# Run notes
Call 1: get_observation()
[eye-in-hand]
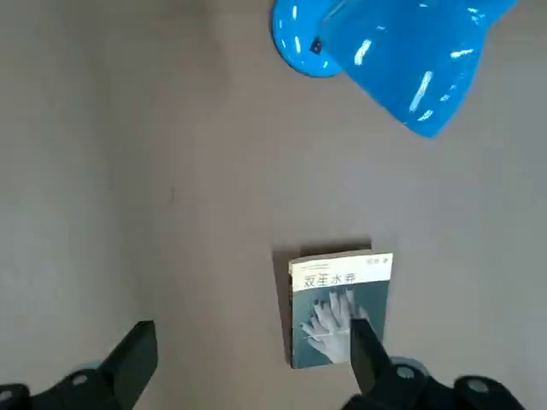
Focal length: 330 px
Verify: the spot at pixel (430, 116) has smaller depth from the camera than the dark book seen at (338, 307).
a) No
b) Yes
b
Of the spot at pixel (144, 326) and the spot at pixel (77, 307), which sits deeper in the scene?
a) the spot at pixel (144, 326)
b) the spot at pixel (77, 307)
b
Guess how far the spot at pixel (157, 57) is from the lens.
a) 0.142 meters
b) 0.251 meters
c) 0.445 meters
c
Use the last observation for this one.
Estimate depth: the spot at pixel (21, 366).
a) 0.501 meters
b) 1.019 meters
a
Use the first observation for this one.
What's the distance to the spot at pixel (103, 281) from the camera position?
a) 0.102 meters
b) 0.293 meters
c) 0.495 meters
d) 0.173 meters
c
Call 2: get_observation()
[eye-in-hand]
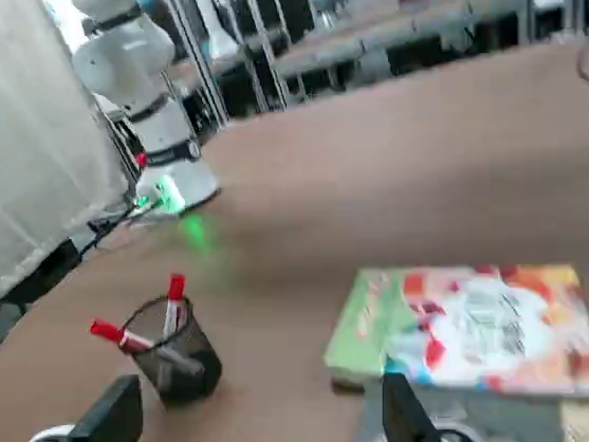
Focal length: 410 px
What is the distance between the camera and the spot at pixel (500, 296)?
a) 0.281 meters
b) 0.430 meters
b
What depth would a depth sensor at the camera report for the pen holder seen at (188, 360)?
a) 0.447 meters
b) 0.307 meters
a
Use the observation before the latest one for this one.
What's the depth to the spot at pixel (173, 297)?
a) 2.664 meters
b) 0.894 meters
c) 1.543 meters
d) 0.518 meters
d
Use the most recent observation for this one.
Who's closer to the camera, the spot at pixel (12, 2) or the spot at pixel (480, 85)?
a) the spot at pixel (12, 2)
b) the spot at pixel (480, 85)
b
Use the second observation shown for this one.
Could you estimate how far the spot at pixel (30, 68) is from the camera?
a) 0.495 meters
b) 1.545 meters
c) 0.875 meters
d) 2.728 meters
b
